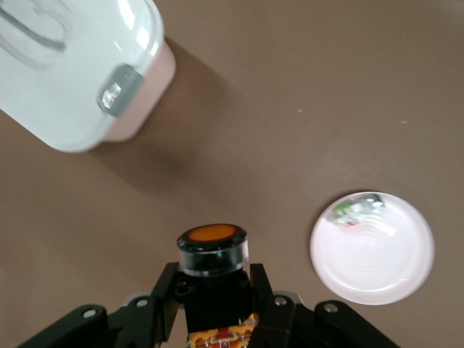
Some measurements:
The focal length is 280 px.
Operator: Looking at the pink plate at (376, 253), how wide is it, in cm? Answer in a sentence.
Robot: The pink plate at (376, 253) is approximately 19.3 centimeters in width.
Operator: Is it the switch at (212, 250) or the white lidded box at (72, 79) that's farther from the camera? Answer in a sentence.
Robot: Of the switch at (212, 250) and the white lidded box at (72, 79), the one sitting further away is the white lidded box.
